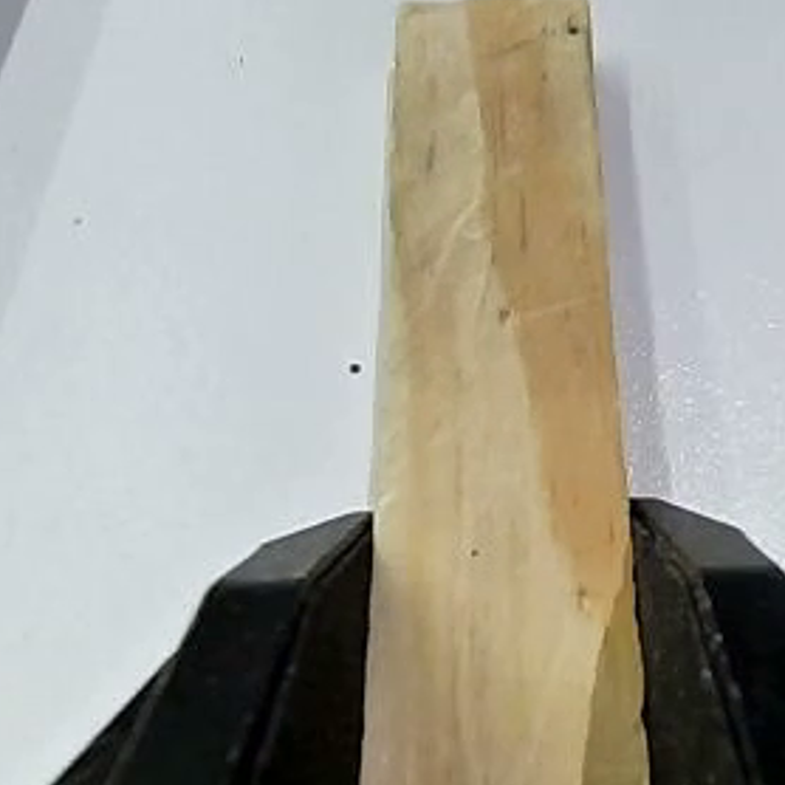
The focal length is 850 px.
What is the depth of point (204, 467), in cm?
12.6
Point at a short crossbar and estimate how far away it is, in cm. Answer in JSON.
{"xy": [495, 334], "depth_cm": 11.1}
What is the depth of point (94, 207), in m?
0.15
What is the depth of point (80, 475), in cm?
12.6
